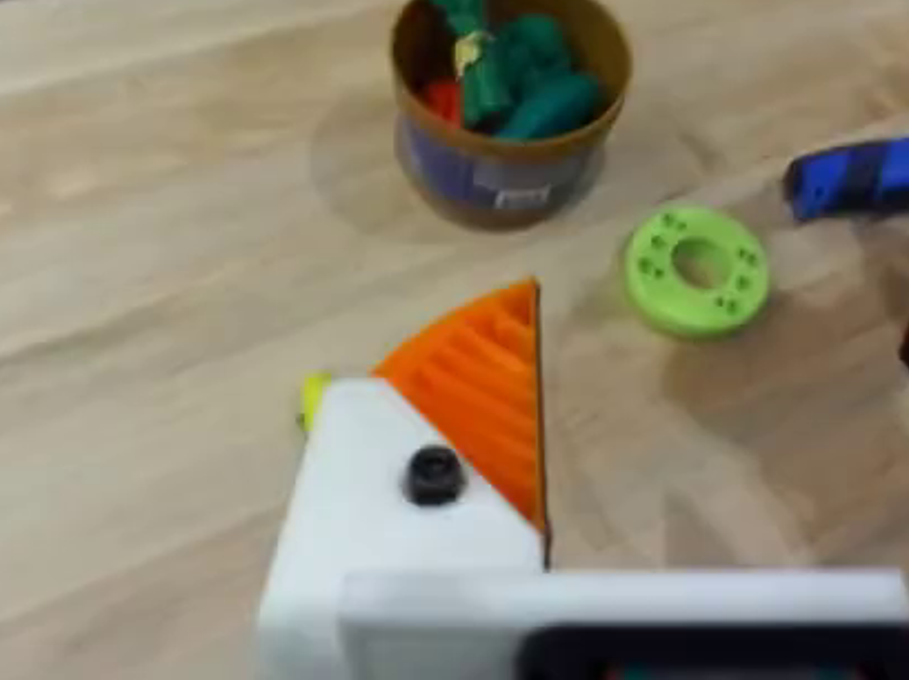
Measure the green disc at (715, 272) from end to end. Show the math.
True span ≈ 9.2 cm
Endpoints: (625, 272), (767, 272)
Apparent span = 767 - 625 = 142 px
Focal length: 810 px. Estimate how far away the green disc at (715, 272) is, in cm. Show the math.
Depth = focal length × true span / apparent span = 810 × 9.2 / 142 = 52.5 cm
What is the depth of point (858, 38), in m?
0.681
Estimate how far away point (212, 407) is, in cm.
44.6
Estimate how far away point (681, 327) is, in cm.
49.2
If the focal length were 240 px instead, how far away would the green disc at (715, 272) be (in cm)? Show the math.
Depth = focal length × true span / apparent span = 240 × 9.2 / 142 = 15.5 cm
